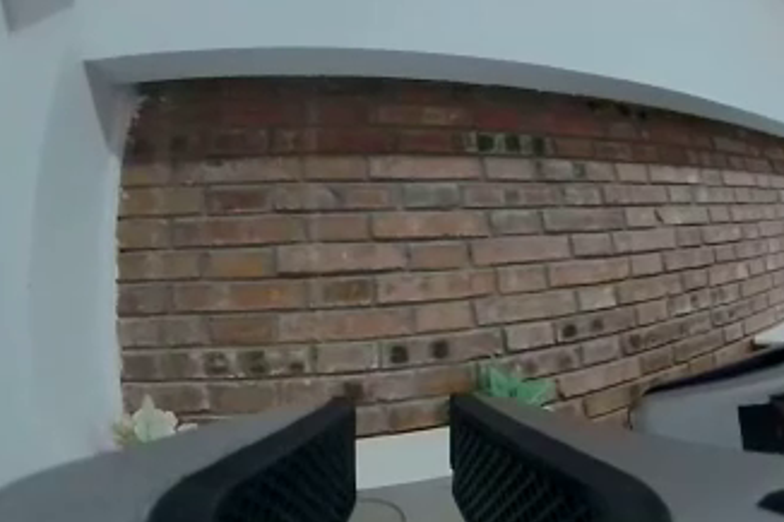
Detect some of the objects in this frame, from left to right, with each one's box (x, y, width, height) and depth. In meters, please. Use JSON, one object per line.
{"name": "white flower", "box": [130, 397, 48, 46], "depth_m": 0.421}
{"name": "green plant", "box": [476, 366, 80, 41], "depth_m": 0.594}

